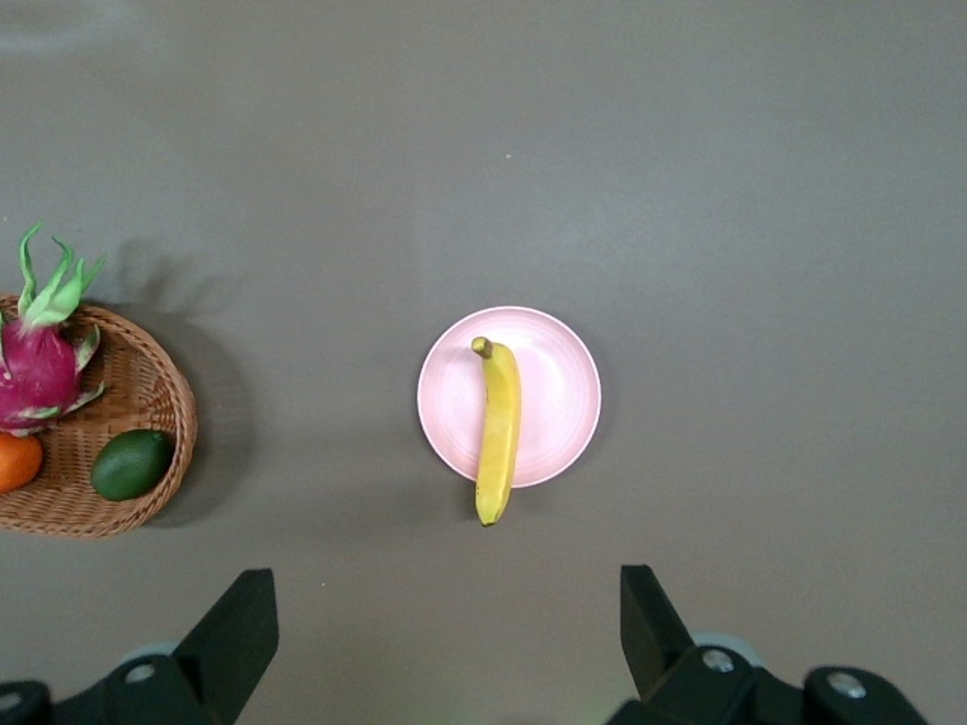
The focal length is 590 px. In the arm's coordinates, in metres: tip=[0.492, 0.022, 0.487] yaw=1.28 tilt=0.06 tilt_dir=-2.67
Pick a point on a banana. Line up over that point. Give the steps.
Banana: at (502, 376)
Spot straight below the gripper: (490, 393)
Error right in the image ≈ 0.013 m
Error up in the image ≈ 0.017 m
Image right, in the arm's axes = (cos(yaw), sin(yaw)) = (cos(1.28), sin(1.28)) = (0.287, 0.958)
Image up, in the arm's axes = (-sin(yaw), cos(yaw)) = (-0.958, 0.287)
Move = error right * image right + error up * image up = 0.013 * (0.287, 0.958) + 0.017 * (-0.958, 0.287) = (-0.013, 0.017) m
Goal = tip + move = (0.492, 0.022) + (-0.013, 0.017) = (0.479, 0.039) m
Length of the move = sqrt((-0.013)^2 + 0.017^2) = 0.021 m
Lined up already (within 0.02 m)? 0.021 >= 0.02, so no
